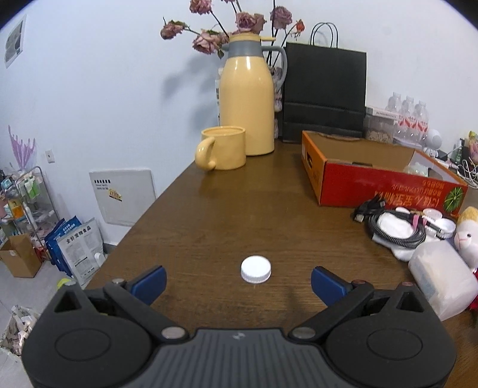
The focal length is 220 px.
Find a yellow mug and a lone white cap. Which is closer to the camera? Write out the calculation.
Yellow mug: at (222, 147), depth ≈ 43.1 cm
Lone white cap: at (255, 268), depth ≈ 21.2 cm
Compare the depths: 21.2 < 43.1
Closer to the camera: lone white cap
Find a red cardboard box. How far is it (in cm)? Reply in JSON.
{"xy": [384, 182], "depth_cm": 28.3}
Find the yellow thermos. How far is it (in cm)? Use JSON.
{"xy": [246, 101], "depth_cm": 46.5}
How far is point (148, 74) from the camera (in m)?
0.701
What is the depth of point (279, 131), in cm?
66.7
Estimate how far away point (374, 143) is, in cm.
45.6
